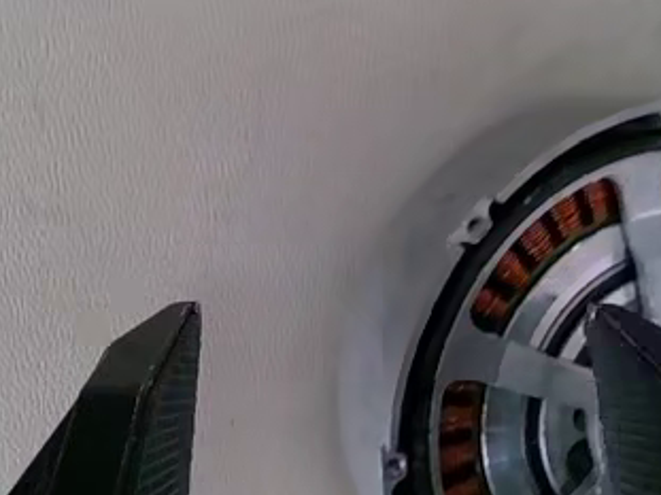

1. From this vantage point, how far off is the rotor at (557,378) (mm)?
119 mm
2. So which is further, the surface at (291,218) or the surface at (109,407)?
The surface at (291,218)
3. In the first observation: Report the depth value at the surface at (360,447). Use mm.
132 mm
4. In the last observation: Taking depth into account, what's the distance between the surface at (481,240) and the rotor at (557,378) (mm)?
22 mm
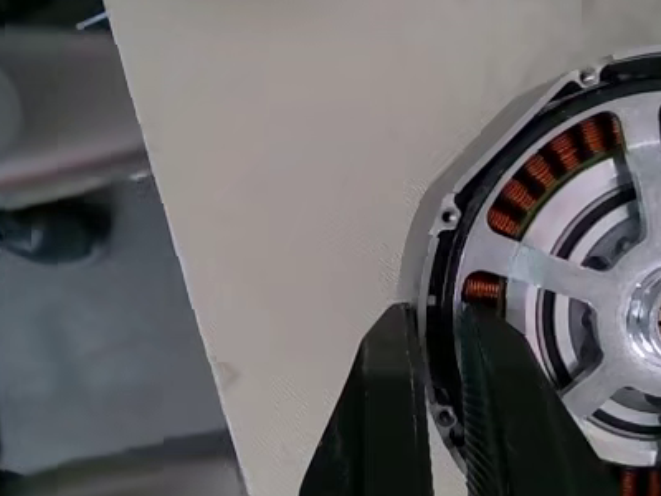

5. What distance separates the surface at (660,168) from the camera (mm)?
90 mm
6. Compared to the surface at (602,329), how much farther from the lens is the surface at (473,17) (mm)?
62 mm
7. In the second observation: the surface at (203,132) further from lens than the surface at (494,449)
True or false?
True
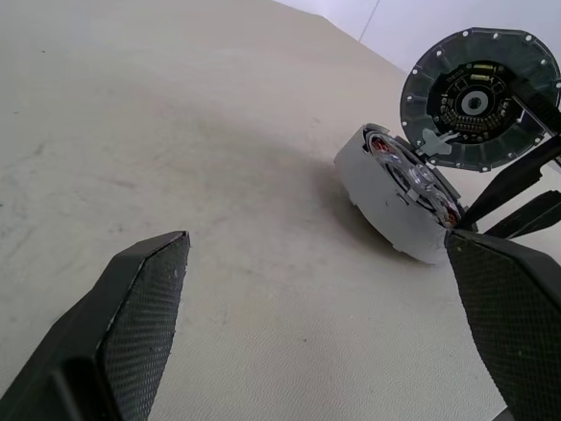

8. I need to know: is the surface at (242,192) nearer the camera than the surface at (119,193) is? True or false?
False
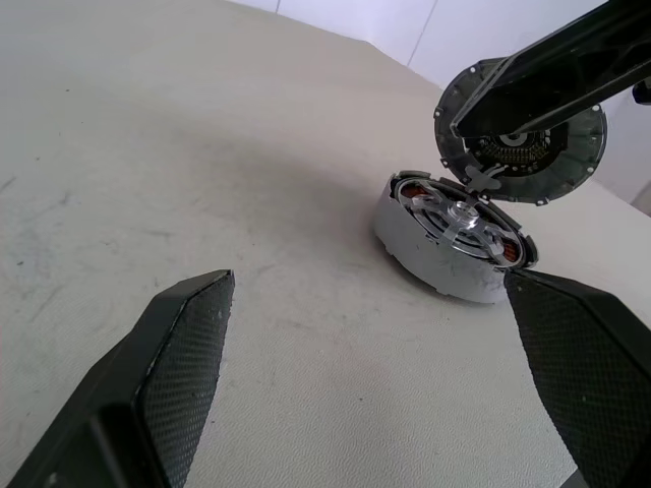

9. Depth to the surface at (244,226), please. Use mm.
193 mm
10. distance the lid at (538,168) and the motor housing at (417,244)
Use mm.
67 mm
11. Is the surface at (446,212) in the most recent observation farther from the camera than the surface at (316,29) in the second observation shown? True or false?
True
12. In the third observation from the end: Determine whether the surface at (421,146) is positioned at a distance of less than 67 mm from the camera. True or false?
False
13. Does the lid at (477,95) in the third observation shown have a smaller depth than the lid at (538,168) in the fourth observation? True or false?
False
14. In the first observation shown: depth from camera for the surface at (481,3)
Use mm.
135 mm
